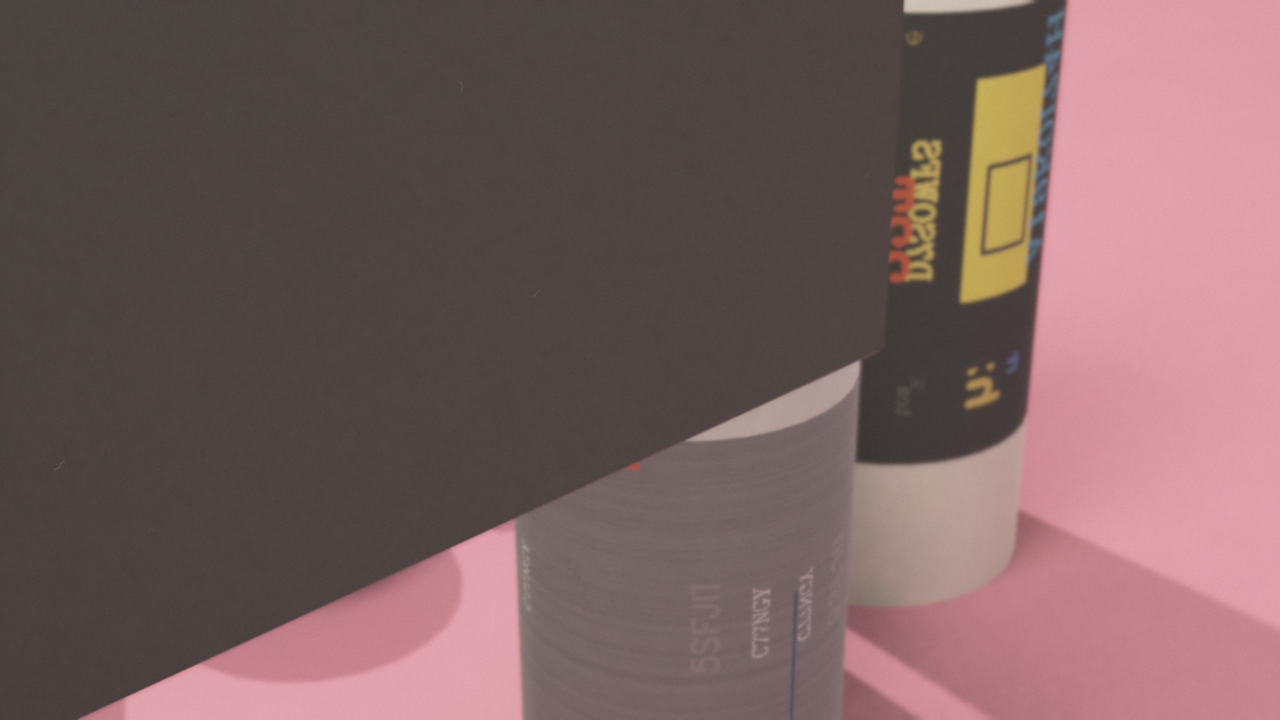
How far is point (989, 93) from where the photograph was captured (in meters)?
0.391

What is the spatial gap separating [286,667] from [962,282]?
0.182 m

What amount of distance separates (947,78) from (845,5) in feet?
0.560

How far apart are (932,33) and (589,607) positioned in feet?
0.516

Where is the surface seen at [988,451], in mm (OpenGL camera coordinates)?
(85, -22, -434)

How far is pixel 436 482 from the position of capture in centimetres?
19.8

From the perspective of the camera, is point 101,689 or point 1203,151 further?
point 1203,151

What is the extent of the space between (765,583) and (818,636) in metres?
0.020

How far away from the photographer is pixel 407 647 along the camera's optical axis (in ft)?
1.406

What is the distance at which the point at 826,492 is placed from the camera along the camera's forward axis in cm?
29.4

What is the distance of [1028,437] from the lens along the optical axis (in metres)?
0.525

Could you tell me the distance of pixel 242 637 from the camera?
0.608 feet

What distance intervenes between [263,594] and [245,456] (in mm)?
16

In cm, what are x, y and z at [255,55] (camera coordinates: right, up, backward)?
(-3.6, 2.8, -16.5)

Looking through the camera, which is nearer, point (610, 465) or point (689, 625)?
point (610, 465)

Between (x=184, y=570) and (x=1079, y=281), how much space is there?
50.1cm

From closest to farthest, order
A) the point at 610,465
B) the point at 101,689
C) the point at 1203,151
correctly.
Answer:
1. the point at 101,689
2. the point at 610,465
3. the point at 1203,151

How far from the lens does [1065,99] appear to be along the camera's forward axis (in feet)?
2.731

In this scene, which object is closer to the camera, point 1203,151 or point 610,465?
point 610,465

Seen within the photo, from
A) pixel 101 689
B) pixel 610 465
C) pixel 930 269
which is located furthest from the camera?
pixel 930 269

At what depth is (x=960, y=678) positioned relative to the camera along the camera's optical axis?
1.365ft

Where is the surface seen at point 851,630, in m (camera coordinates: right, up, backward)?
(0.052, -0.066, -0.434)

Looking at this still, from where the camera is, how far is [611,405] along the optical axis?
21.4 centimetres
